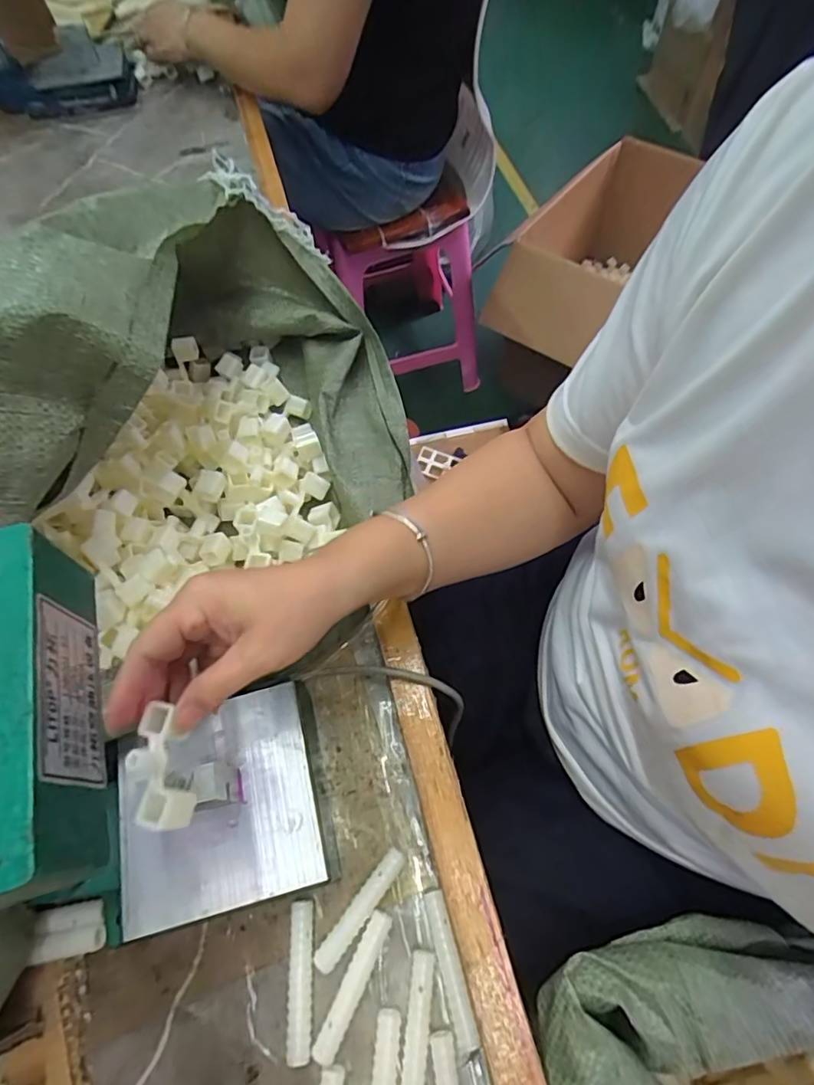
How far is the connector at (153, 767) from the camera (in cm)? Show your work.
Opposite edges: (149, 704), (172, 830)
Actual size ≈ 6.5 cm
Size in pixels = √((172 - 149)² + (830 - 704)²) = 128 px
Focal length ≈ 550 px
Depth = focal length × actual size / size in pixels = 550 × 6.5 / 128 = 27.9 cm
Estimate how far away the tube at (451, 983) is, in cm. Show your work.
Opposite edges: (430, 890), (470, 1054)
Actual size ≈ 10.2 cm
Size in pixels = √((470 - 430)² + (1054 - 890)²) = 169 px
Depth = focal length × actual size / size in pixels = 550 × 10.2 / 169 = 33.2 cm
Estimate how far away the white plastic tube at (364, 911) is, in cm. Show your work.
Opposite edges: (402, 853), (317, 970)
Actual size ≈ 9.2 cm
Size in pixels = √((402 - 317)² + (970 - 853)²) = 145 px
Depth = focal length × actual size / size in pixels = 550 × 9.2 / 145 = 34.9 cm
